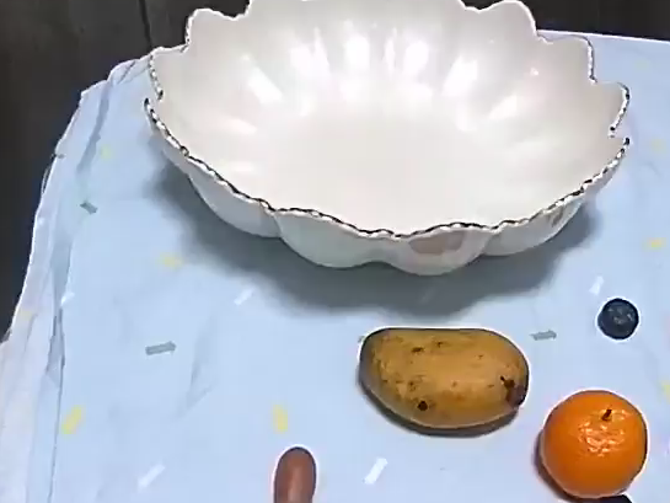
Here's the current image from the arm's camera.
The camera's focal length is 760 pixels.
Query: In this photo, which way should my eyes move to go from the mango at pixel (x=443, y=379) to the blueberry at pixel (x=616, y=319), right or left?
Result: right
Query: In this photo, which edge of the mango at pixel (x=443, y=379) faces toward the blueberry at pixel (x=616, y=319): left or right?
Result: right
